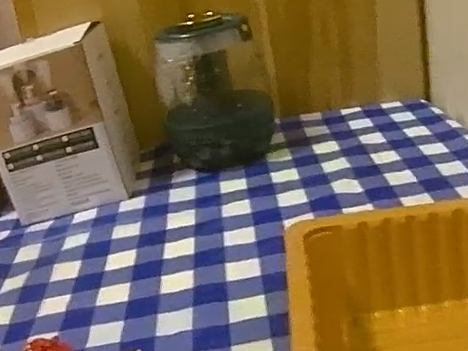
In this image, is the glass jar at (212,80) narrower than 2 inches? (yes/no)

No.

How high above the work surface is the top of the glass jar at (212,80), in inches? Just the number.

6.3

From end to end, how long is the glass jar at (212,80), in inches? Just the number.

6.8

